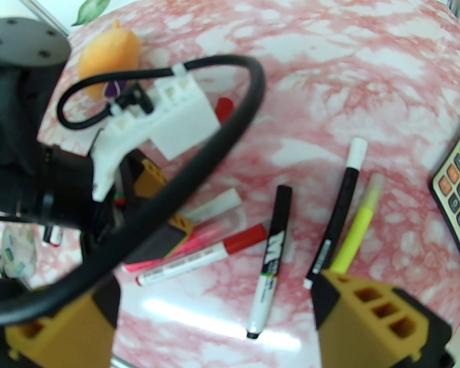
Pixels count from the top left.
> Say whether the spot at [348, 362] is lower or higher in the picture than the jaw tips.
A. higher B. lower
B
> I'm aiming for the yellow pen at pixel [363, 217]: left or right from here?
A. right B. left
A
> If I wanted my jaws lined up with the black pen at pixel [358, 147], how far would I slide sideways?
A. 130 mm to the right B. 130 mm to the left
A
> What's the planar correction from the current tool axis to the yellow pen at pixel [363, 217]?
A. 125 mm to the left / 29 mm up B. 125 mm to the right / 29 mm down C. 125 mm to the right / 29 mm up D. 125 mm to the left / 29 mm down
B
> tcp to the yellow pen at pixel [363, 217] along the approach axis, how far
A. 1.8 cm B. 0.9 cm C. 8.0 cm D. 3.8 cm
C
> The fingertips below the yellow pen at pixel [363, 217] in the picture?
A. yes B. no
A
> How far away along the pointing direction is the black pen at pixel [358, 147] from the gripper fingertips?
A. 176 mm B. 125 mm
B
